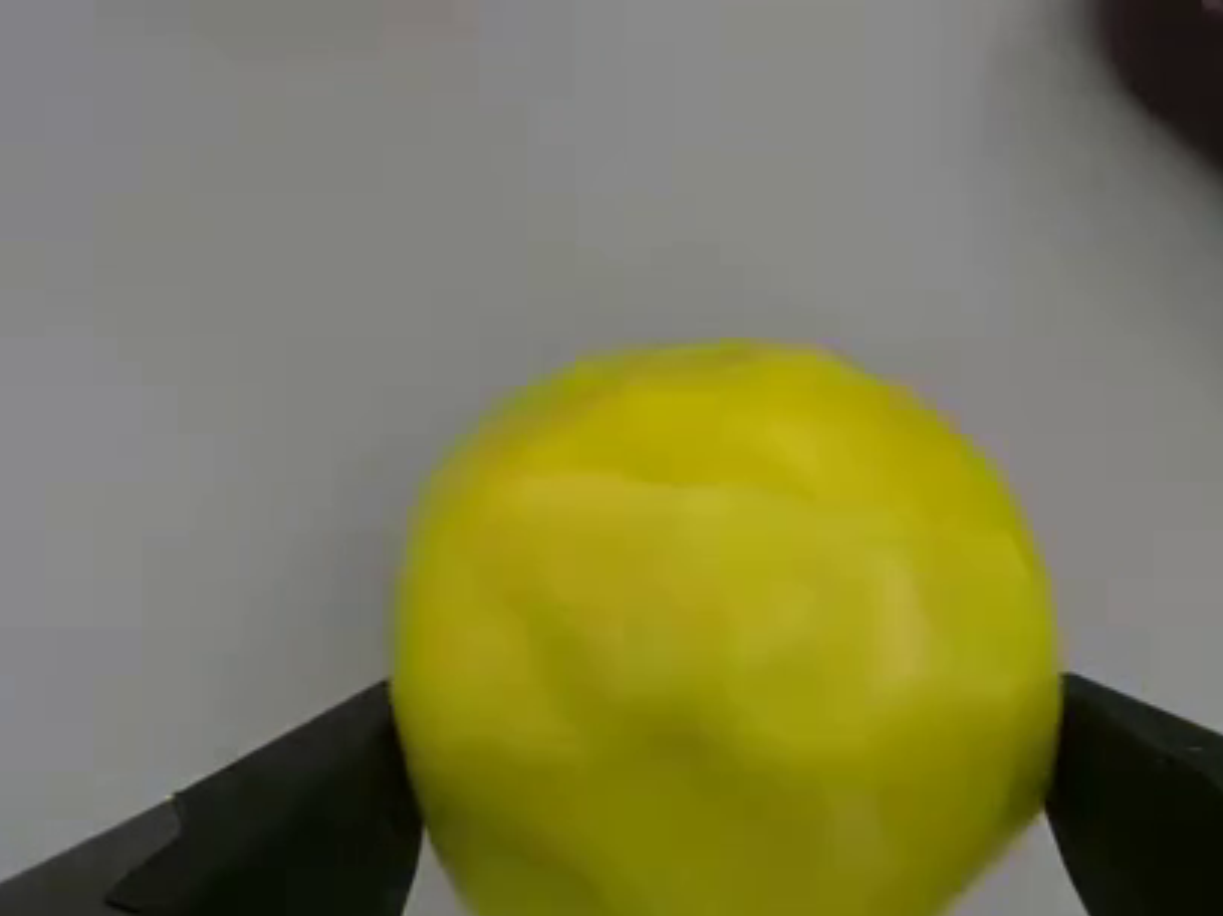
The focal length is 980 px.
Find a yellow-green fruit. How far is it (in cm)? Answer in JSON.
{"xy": [727, 652], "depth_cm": 8.1}
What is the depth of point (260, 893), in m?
0.070
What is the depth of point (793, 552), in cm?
8.3
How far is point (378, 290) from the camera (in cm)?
14.5
